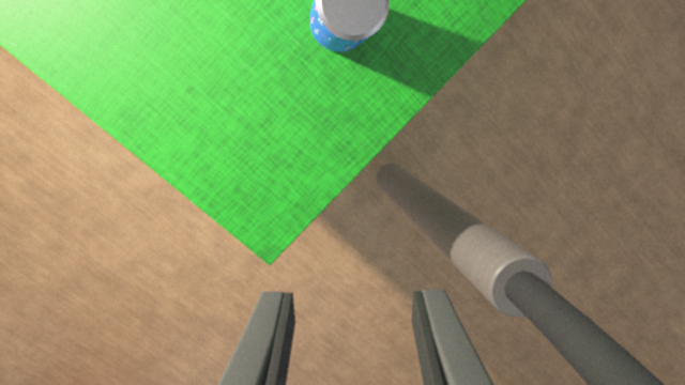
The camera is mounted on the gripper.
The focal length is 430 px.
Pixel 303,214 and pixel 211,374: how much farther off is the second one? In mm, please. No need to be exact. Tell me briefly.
877 millimeters.
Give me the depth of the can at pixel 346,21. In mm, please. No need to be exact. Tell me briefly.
Roughly 384 millimeters.
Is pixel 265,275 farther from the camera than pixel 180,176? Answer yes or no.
Yes.
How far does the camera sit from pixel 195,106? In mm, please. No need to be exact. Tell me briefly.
About 500 millimeters from the camera.
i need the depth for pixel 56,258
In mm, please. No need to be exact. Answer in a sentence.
It's about 1276 millimeters away.
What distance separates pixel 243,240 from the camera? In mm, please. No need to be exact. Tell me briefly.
Roughly 543 millimeters.
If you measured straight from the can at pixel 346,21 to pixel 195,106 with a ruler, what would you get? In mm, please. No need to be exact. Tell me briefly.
Approximately 216 millimeters.
